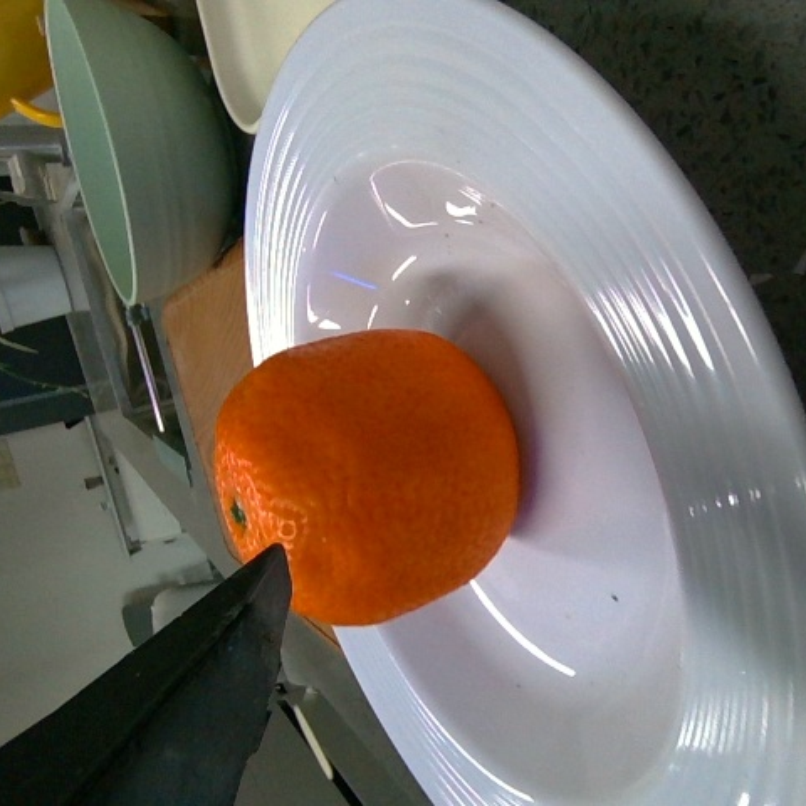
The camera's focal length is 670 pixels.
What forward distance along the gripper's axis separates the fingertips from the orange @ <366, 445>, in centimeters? The orange @ <366, 445> is 4.4 centimeters ahead.
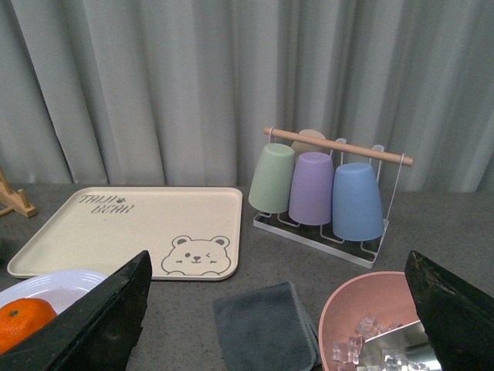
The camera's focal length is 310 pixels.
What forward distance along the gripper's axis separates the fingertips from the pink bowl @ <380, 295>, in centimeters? The pink bowl @ <380, 295> is 18.3 centimeters ahead.
